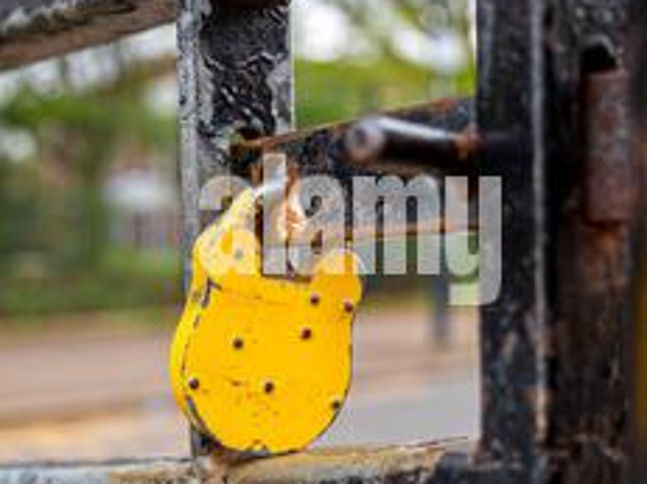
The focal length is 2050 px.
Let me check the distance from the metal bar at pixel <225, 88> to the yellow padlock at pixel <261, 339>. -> 10.5cm
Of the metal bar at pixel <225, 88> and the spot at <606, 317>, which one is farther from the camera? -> The metal bar at pixel <225, 88>
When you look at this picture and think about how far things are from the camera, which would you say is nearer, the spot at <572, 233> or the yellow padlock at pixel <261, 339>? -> The spot at <572, 233>
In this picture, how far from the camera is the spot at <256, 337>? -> 77.2cm
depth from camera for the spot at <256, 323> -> 77.0cm
